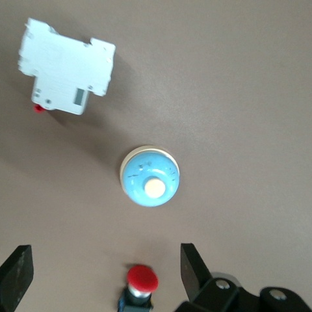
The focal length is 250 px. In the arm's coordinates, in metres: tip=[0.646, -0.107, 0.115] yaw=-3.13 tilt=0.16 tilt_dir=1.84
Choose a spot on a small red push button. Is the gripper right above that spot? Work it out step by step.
Small red push button: at (141, 283)
Where the gripper would land: (107, 181)
Gap right in the picture ≈ 0.037 m
Gap up in the picture ≈ -0.118 m
Picture right, in the arm's axes = (cos(yaw), sin(yaw)) = (cos(-3.13), sin(-3.13)) = (-1.000, -0.012)
Picture up, in the arm's axes = (-sin(yaw), cos(yaw)) = (0.012, -1.000)
Move = gap right × picture right + gap up × picture up = 0.037 × (-1.000, -0.012) + (-0.118) × (0.012, -1.000) = (-0.038, 0.118) m
Goal = tip + move = (0.646, -0.107) + (-0.038, 0.118) = (0.608, 0.011) m
Length of the move = √((-0.038)² + 0.118²) = 0.124 m
Lined up (within 0.02 m)? 0.124 ≥ 0.02, so no
